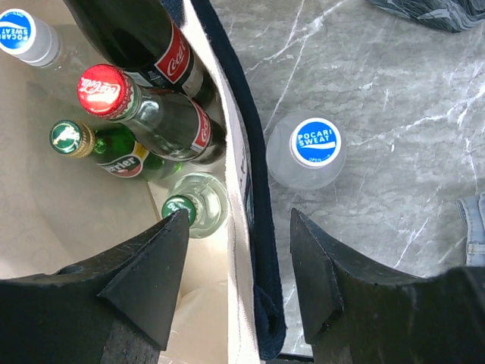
width of the red cap located at 104,90?
=> 2.8 cm
Which of the two, the red-capped cola bottle located at 135,34 or the red cap located at 104,90, is further from the camera?
=> the red-capped cola bottle
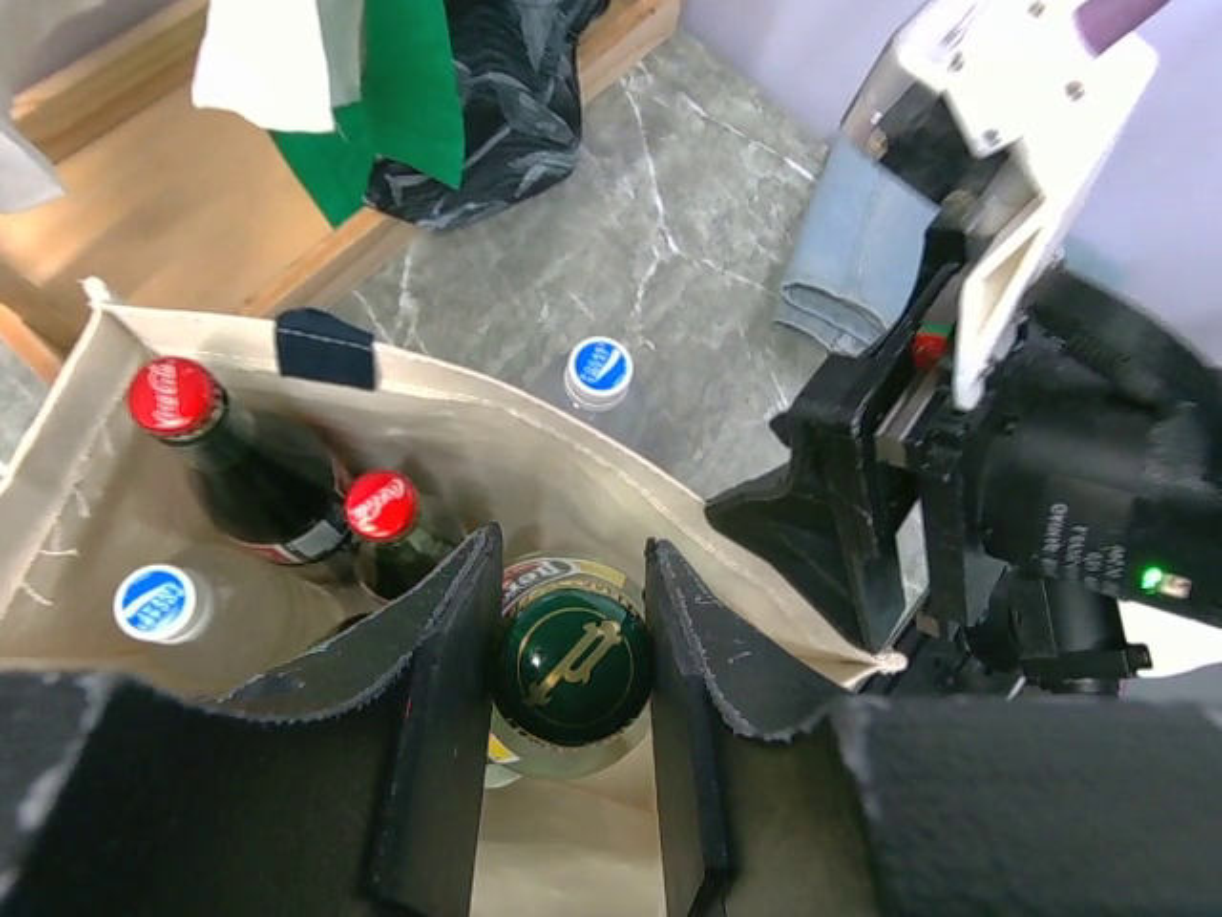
width of the navy strap located at 319,348?
=> 3.6 cm
Which of the two, the blue-capped bottle located at 592,383 or the navy strap located at 319,348, is further from the camera?
=> the blue-capped bottle
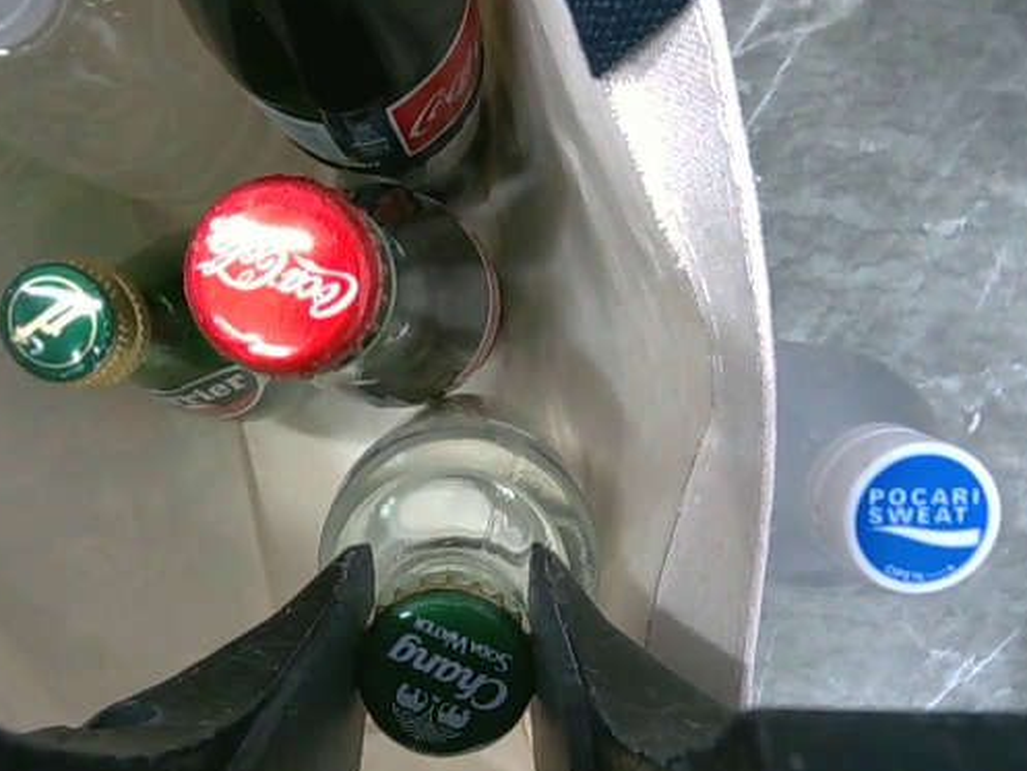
Which of the two, the beverage located at 451,497 or the red cap located at 286,269, is further from the camera?
=> the beverage
